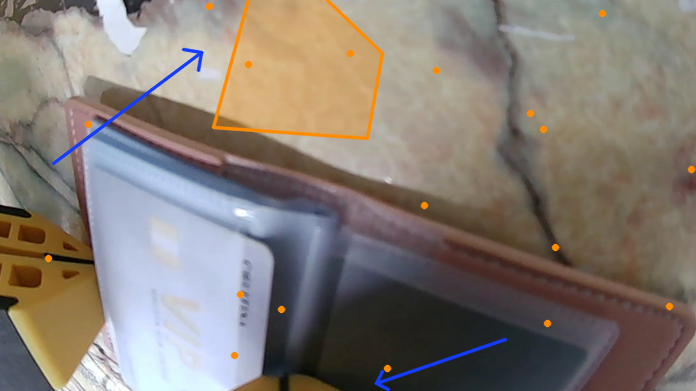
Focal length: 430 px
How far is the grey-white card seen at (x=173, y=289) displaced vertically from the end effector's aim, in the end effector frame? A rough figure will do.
0.01 m up.
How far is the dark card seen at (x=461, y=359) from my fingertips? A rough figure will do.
0.04 m away.
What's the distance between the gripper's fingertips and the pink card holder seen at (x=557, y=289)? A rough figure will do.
About 0.06 m from the pink card holder seen at (x=557, y=289).
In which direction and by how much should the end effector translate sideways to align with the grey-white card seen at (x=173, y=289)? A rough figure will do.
Looks like 0.03 m left.
